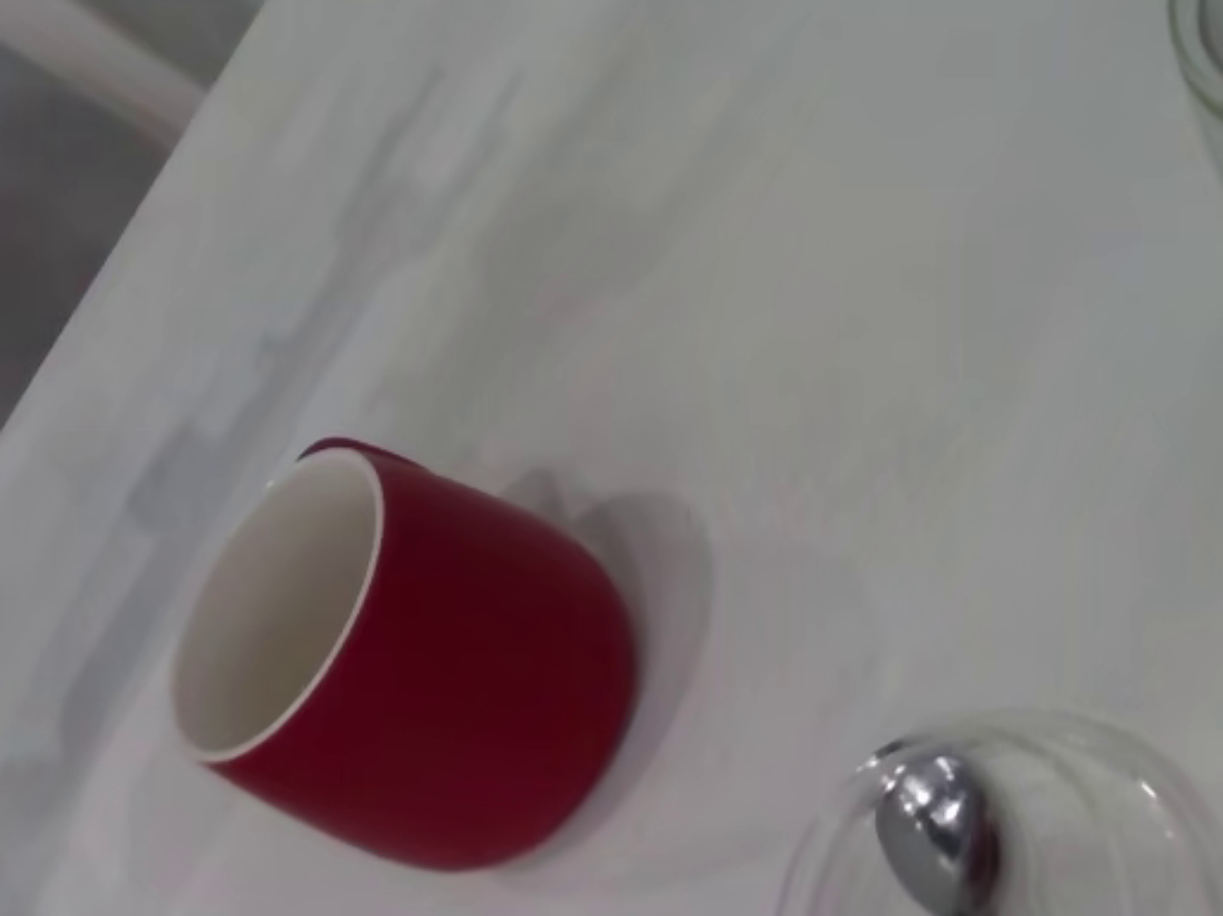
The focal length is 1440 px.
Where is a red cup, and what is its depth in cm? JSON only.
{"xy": [415, 679], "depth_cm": 31.4}
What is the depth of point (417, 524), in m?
0.33
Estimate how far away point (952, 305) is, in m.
0.35
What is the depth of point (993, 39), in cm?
38.6
